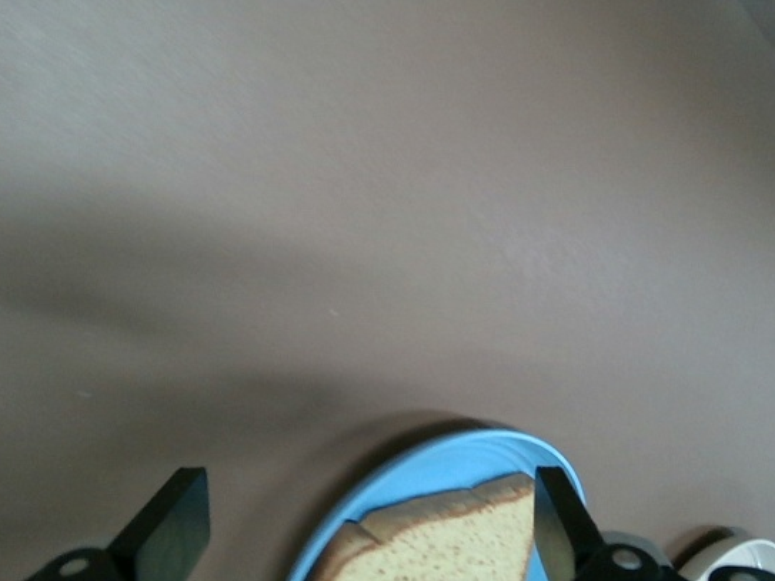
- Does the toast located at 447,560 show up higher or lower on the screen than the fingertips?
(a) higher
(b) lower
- (b) lower
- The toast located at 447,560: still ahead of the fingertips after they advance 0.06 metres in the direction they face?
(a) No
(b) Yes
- (b) Yes
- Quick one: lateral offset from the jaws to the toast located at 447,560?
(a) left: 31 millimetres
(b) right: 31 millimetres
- (b) right: 31 millimetres
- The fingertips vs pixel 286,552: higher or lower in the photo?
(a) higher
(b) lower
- (a) higher
